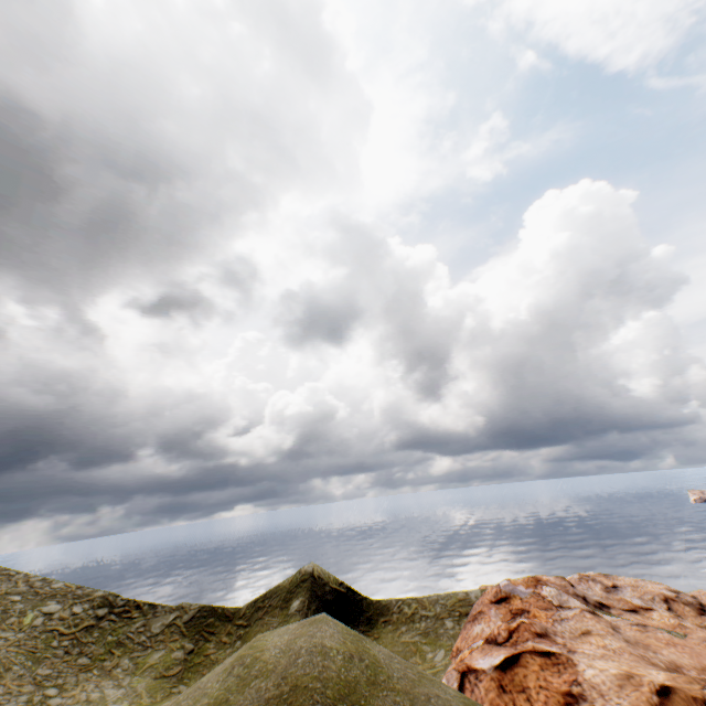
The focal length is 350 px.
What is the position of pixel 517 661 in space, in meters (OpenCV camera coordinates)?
(7.08, 13.24, 15.16)

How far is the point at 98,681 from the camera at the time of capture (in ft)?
70.4

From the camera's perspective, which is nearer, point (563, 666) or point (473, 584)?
point (563, 666)

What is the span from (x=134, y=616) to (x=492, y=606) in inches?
1036

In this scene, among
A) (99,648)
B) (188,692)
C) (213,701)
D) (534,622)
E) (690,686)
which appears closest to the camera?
(213,701)

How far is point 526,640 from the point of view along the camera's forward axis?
16.9 meters

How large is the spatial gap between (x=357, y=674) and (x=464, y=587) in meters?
83.1

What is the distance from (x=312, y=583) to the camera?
88.4ft

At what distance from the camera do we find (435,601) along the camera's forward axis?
2688cm

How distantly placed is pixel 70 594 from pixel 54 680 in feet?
26.9

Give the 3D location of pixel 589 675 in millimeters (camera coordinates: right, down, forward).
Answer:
(9290, 12668, 13859)

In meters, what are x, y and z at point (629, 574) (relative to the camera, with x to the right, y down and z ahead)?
(57.59, 46.09, 73.56)

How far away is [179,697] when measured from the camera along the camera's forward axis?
29.8ft

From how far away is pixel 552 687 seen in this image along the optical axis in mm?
13844

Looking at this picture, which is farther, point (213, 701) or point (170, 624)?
point (170, 624)

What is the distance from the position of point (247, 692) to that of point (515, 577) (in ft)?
298

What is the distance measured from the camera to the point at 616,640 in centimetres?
1781

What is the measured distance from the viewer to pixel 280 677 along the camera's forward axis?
8031 millimetres

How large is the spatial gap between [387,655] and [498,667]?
8.79m

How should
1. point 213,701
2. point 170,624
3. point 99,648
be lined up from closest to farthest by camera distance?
1. point 213,701
2. point 99,648
3. point 170,624

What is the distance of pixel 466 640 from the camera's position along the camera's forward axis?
21812mm

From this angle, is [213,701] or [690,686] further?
[690,686]

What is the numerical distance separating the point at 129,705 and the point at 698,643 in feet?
117
